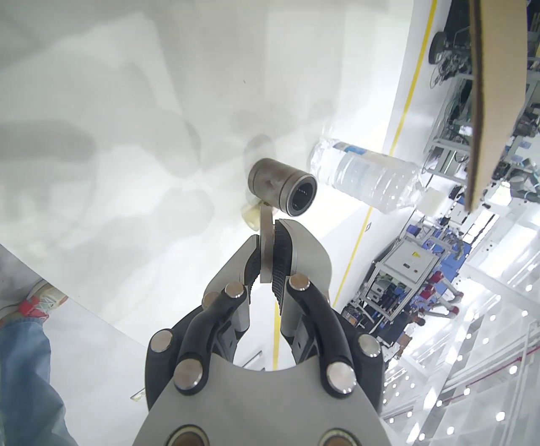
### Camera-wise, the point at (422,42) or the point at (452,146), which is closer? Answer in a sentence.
Of the point at (452,146) and the point at (422,42), the one nearer the lens is the point at (422,42).

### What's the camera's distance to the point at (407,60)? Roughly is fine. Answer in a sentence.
The point at (407,60) lies at roughly 1426 millimeters from the camera.

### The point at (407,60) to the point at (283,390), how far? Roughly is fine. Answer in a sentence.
The actual distance between the point at (407,60) and the point at (283,390) is close to 2210 millimeters.

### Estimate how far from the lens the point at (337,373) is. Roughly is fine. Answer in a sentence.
The distance from the camera to the point at (337,373) is 61 millimeters.

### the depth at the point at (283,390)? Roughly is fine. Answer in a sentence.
Seen from the camera, the point at (283,390) lies at a depth of 60 millimeters.

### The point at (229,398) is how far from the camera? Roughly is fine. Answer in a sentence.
Relative to the camera, the point at (229,398) sits at a depth of 59 millimeters.

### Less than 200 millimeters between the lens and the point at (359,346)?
Yep

